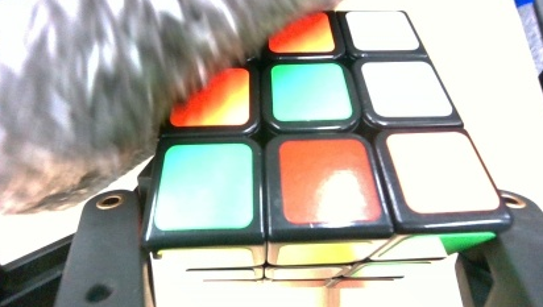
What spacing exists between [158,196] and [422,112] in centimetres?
6.6

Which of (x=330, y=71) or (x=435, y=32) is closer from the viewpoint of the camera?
(x=330, y=71)

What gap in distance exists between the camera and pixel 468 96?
0.169 metres

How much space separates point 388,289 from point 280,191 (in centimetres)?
10.0

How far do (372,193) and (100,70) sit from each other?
0.065 m

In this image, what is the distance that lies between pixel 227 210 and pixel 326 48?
0.179 ft

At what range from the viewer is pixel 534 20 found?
1102 mm

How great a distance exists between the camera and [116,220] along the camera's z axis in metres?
0.066

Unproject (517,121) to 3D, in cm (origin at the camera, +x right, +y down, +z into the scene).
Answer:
(13.8, -1.8, 16.0)

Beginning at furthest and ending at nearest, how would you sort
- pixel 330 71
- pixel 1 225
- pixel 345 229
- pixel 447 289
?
pixel 1 225 → pixel 447 289 → pixel 330 71 → pixel 345 229

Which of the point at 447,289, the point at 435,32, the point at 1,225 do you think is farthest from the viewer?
the point at 435,32

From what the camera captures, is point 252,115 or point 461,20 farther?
point 461,20

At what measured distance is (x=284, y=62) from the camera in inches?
3.22

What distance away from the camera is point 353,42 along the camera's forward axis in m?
0.084

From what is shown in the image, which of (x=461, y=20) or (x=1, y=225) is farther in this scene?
(x=461, y=20)

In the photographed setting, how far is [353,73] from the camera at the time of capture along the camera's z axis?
79mm

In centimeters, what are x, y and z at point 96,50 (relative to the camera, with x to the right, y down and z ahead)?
(-3.8, -2.2, 6.1)

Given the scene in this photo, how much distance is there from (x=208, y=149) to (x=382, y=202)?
0.040 m

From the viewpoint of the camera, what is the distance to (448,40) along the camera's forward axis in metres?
0.188

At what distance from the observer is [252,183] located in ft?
0.206

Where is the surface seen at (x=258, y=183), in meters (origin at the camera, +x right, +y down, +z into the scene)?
(-0.003, 0.007, 0.063)

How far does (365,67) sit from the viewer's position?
79mm

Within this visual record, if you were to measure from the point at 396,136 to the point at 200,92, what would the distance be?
0.165 ft
